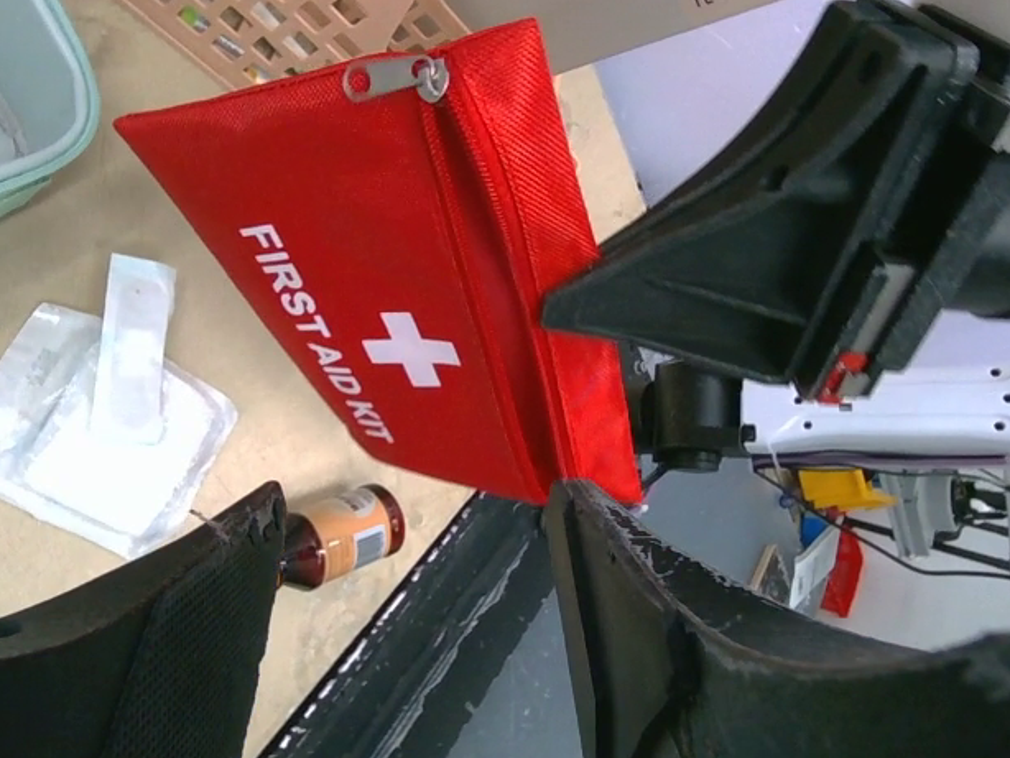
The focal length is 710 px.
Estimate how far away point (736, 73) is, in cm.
68.2
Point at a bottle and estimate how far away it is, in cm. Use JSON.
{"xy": [342, 533], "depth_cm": 38.8}
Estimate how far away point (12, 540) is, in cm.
31.0
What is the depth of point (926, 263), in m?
0.181
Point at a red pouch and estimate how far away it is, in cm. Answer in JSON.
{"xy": [367, 180], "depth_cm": 19.8}
